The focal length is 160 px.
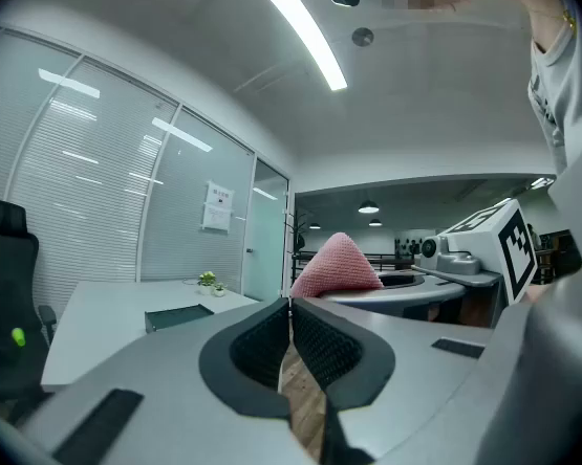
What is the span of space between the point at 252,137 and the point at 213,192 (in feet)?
3.223

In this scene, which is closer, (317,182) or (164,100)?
(164,100)

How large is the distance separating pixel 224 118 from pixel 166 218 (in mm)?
1260

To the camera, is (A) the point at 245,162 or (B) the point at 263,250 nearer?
(A) the point at 245,162

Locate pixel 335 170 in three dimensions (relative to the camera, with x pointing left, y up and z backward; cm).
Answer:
(-74.0, 103.4, -247.3)

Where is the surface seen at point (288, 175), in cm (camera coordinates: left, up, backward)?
(3.3, 98.1, -260.5)

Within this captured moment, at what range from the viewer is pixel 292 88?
73.57 inches

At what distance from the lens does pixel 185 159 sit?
1.134 metres

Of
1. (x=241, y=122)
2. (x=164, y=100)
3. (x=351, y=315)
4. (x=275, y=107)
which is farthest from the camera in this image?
(x=275, y=107)

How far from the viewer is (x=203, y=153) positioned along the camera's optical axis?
128.3 centimetres

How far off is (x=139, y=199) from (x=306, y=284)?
1349 millimetres

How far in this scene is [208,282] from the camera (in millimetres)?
917

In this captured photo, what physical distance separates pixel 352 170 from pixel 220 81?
2.226 metres

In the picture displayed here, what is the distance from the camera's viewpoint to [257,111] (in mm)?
1870

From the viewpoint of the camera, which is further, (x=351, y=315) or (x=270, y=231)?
(x=270, y=231)

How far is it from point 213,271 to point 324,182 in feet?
6.914

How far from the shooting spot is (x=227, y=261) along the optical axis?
157.8cm

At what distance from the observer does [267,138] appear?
2.109 metres

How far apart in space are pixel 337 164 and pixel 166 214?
2470 millimetres

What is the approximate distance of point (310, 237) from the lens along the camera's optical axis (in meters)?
4.499

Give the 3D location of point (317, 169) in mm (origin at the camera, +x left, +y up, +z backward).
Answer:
(-465, 1110, -2628)

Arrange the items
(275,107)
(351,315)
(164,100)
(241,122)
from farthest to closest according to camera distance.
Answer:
1. (275,107)
2. (241,122)
3. (164,100)
4. (351,315)

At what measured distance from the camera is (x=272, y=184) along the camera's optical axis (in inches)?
91.76
